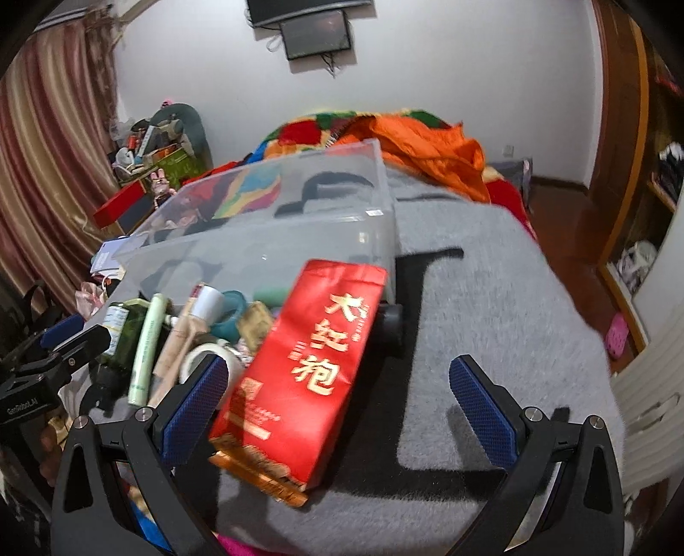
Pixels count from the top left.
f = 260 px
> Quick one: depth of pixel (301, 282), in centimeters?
Somewhere near 16.1 centimeters.
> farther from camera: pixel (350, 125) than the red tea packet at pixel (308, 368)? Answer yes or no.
Yes
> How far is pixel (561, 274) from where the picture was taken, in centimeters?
Around 95.5 centimeters.
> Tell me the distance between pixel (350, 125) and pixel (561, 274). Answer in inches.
Best guess: 47.5 inches.
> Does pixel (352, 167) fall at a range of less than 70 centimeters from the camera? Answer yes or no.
Yes
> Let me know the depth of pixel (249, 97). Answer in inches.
It's about 55.0 inches away.
